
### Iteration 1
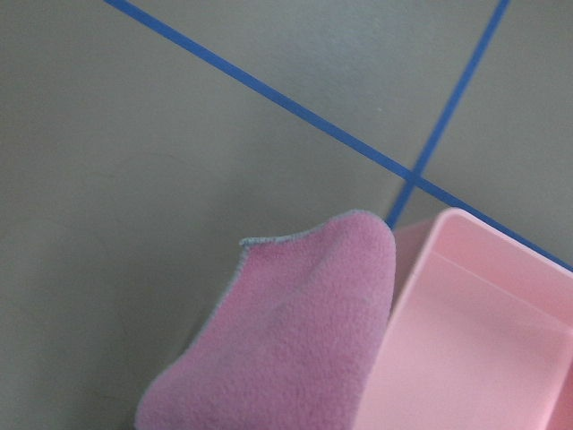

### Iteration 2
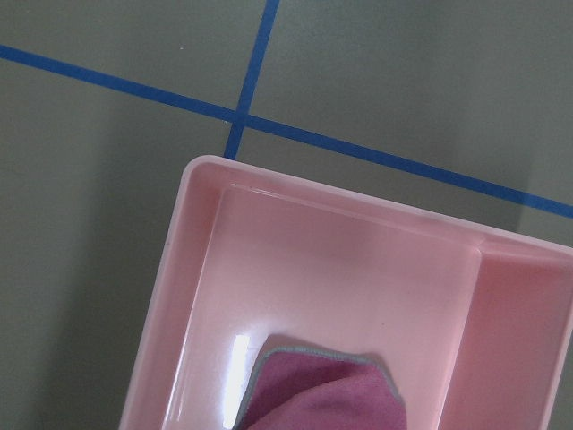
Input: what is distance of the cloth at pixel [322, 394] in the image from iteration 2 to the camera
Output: about 317 mm
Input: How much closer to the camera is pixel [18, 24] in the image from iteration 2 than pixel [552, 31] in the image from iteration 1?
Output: 98 mm
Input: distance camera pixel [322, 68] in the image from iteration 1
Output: about 378 mm
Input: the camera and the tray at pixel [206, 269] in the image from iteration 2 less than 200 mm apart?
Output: no
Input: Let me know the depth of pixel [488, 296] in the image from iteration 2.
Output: about 319 mm
